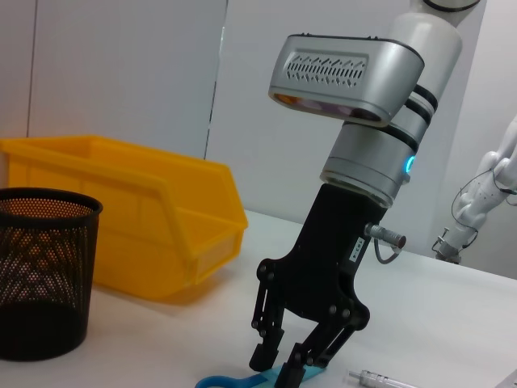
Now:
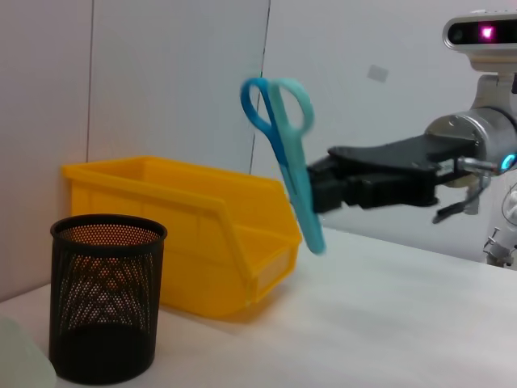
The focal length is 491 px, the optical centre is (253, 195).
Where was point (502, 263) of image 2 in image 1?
[449, 261]
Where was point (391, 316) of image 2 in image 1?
hidden
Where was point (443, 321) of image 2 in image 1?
[380, 308]
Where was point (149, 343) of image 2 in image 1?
[79, 320]
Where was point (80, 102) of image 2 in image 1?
[21, 74]
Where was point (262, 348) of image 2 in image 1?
[199, 329]
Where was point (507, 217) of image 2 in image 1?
[456, 217]
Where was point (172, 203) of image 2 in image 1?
[113, 181]
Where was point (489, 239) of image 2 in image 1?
[438, 238]
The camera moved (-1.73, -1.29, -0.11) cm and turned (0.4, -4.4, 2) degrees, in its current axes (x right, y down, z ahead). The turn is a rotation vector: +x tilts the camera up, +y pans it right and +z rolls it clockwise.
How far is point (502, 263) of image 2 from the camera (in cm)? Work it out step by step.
Match in image 1: (449, 261)
Lens distortion: small
Without the rotation = (449, 261) rotated by (-0.4, 4.4, -2) degrees = (497, 259)
Shift in x = 497 - 502 = -5 px, too small to triangulate
Estimated depth ≈ 201.7 cm
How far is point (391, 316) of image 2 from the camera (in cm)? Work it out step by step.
Match in image 1: hidden, so can't triangulate
Estimated depth ≈ 51.9 cm
